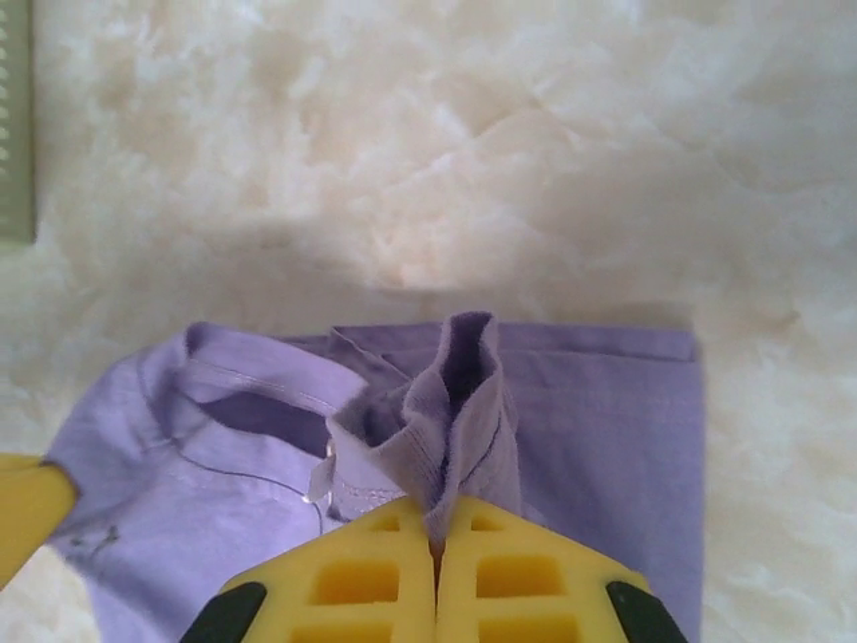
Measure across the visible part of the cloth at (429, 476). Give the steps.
Real span ≈ 21.6 cm
Edge pixels: (71, 478), (702, 476)
Apparent span = √((702 - 71)² + (478 - 476)²) = 631 px
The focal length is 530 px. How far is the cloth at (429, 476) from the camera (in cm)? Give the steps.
Depth = focal length × real span / apparent span = 530 × 21.6 / 631 = 18.1 cm
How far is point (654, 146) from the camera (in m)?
0.204
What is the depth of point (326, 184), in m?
0.265
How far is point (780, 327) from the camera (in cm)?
18.1
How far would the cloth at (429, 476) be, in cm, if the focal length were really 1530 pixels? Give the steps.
Depth = focal length × real span / apparent span = 1530 × 21.6 / 631 = 52.4 cm
